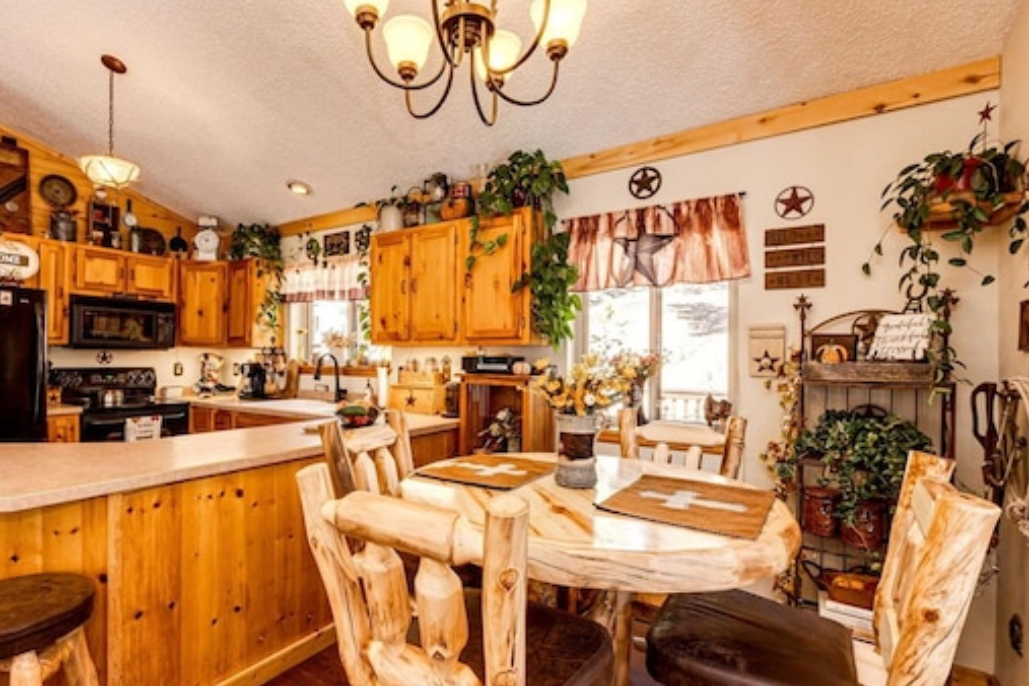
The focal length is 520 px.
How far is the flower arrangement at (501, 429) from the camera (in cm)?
329.7
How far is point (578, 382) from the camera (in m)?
1.576
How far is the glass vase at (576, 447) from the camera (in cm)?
164.1
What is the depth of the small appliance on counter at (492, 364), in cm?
333.0
